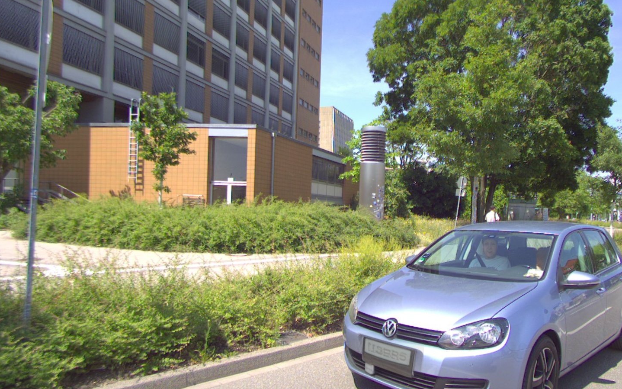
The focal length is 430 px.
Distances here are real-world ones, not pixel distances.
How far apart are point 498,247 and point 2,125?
1954 cm

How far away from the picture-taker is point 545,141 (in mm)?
25601

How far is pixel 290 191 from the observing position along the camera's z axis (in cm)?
2393

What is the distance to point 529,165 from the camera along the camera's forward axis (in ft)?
84.6

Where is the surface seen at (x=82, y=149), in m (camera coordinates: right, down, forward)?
(-12.02, -2.25, 23.45)

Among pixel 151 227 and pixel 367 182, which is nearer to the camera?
pixel 151 227

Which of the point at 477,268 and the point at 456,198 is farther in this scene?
the point at 456,198

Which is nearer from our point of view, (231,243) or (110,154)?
(231,243)

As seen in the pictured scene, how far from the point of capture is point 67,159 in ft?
77.7

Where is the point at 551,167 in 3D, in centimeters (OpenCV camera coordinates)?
(1681, -180, 2927)

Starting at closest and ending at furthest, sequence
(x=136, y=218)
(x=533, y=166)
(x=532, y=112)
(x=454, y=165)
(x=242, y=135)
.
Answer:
(x=454, y=165)
(x=136, y=218)
(x=242, y=135)
(x=533, y=166)
(x=532, y=112)

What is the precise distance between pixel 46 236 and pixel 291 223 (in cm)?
789

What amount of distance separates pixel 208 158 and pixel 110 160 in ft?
18.2

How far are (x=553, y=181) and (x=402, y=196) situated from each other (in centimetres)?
1188

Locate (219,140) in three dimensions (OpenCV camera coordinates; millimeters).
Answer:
(-4694, -2624, 22456)

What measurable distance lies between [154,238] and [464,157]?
9136mm

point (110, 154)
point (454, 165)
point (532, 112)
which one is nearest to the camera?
point (454, 165)

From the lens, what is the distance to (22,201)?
68.5 feet

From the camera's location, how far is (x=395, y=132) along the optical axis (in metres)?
36.4

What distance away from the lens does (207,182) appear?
21501 millimetres

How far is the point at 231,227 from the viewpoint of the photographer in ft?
41.5

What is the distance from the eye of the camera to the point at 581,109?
1029 inches

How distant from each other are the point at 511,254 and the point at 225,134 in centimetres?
1719
